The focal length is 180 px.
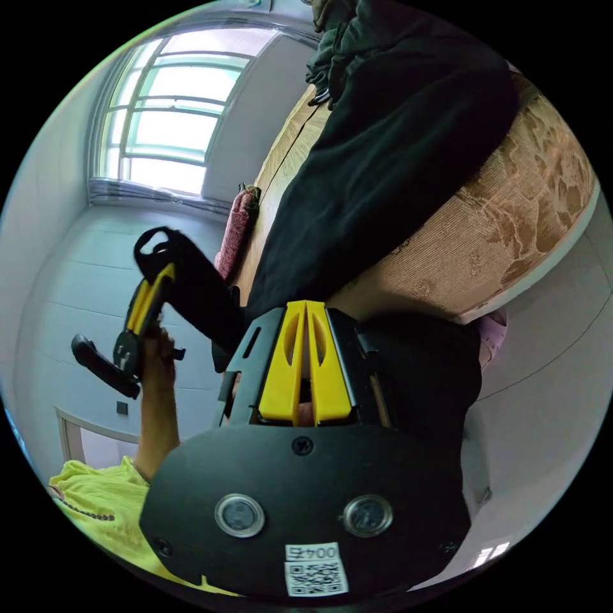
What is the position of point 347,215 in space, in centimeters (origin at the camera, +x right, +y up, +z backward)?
(3.3, 8.1, -13.6)

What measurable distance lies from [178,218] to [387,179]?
2.73m

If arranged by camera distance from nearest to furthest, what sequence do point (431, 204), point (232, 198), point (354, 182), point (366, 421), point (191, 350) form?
point (366, 421) → point (431, 204) → point (354, 182) → point (191, 350) → point (232, 198)

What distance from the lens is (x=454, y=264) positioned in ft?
0.40

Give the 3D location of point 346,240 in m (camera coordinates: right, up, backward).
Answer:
(0.032, 0.058, -0.138)

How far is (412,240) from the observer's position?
0.13m

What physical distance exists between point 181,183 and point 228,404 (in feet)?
9.44

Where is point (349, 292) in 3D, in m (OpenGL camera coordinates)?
(0.045, 0.021, -0.188)

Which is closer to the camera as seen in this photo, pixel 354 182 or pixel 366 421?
pixel 366 421

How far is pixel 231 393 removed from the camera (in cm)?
6.7

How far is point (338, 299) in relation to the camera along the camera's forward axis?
20.0 centimetres

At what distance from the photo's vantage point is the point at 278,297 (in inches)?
8.99

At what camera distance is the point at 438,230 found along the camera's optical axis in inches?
4.47

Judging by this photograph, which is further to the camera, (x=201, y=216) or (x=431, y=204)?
(x=201, y=216)

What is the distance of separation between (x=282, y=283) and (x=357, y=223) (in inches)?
4.88

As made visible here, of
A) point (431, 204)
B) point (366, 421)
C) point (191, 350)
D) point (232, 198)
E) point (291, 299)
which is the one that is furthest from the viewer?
point (232, 198)

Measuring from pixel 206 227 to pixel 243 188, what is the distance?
4.348 ft

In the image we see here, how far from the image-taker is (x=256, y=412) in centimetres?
6.1

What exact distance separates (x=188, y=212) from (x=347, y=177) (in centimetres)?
269.3

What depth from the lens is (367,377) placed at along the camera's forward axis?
0.07 meters

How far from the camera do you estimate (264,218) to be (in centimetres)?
61.8

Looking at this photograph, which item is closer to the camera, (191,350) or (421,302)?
(421,302)

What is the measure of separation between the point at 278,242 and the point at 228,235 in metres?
0.69
